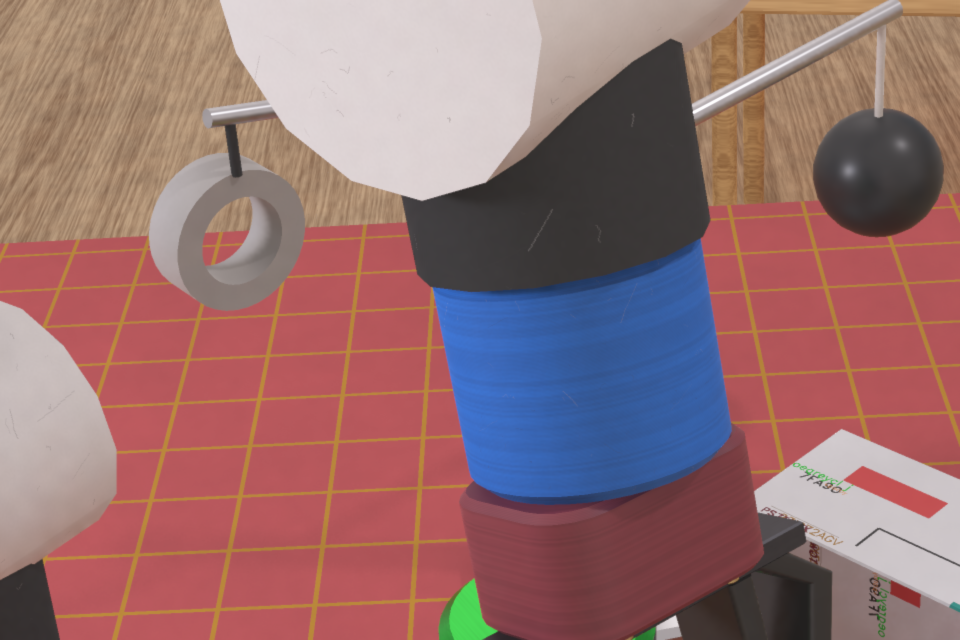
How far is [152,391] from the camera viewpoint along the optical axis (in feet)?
3.408

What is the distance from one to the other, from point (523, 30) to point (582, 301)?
6.7cm

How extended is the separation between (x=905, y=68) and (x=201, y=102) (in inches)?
42.73

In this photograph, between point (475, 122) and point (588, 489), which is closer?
point (475, 122)

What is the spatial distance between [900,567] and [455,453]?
282 millimetres

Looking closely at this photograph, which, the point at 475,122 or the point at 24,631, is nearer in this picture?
the point at 475,122

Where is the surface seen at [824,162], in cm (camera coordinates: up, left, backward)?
(6.9, -15.0, -88.2)

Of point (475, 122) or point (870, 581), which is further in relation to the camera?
point (870, 581)

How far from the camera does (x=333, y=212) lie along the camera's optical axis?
2.798 metres

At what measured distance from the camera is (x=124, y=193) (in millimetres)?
2893

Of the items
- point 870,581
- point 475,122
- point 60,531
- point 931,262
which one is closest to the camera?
point 475,122

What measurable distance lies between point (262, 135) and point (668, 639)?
2.281m

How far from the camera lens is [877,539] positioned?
2.498 ft

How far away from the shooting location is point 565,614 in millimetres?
434

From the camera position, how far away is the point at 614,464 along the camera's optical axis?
0.426m

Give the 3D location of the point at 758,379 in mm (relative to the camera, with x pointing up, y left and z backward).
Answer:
(-30, -139, -1011)

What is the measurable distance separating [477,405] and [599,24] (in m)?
0.092

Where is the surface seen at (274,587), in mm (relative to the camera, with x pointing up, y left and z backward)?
(-118, 90, -890)

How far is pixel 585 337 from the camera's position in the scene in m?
0.419

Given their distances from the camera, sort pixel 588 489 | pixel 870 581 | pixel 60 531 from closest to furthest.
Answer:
pixel 588 489 < pixel 60 531 < pixel 870 581

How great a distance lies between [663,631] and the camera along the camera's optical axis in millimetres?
826

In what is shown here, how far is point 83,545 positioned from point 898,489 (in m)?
0.373

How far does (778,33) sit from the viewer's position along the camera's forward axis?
3.241 meters
